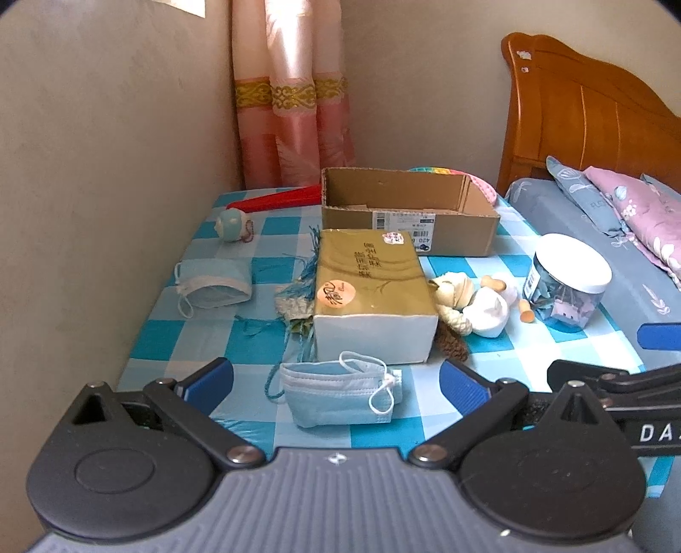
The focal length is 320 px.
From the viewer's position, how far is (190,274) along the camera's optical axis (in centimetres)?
31.1

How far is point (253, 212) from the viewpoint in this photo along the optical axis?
505 mm

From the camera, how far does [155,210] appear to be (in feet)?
1.095

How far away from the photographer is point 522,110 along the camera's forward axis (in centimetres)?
88.6

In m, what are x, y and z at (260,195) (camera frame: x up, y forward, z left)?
(0.167, 0.554, 0.138)

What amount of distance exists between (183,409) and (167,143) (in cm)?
39.1

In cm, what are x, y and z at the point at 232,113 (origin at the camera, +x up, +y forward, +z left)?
(38.4, 60.3, 22.9)

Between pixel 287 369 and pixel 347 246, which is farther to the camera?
pixel 347 246

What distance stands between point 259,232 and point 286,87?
30.5cm

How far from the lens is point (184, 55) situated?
340 mm

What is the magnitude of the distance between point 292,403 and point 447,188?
406 mm

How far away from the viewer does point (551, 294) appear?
281 millimetres

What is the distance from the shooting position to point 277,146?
632mm

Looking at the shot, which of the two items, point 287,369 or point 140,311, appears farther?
point 140,311

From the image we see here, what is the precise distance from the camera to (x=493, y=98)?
3.314 ft

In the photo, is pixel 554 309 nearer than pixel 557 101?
Yes

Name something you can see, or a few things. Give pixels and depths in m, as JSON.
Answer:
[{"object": "gold tissue pack", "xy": [370, 285], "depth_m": 0.253}, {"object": "folded blue face mask", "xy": [341, 394], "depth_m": 0.203}, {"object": "red fan", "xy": [277, 200], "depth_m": 0.509}, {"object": "small ball toy", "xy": [232, 223], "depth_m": 0.402}]

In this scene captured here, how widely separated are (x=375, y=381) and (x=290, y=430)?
7.4cm
